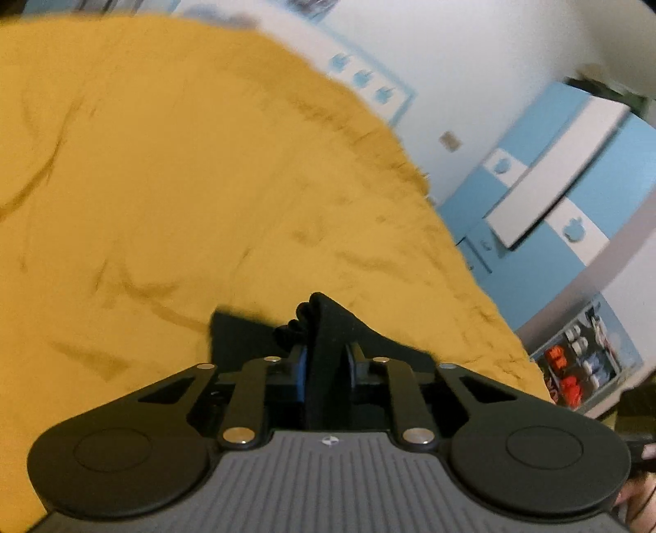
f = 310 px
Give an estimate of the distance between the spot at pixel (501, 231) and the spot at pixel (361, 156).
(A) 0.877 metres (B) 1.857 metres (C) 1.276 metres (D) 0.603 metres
C
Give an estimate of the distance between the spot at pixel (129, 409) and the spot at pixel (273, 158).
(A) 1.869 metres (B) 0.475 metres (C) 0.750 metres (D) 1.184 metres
B
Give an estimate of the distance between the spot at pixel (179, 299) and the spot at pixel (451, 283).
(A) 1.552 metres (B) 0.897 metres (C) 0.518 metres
C
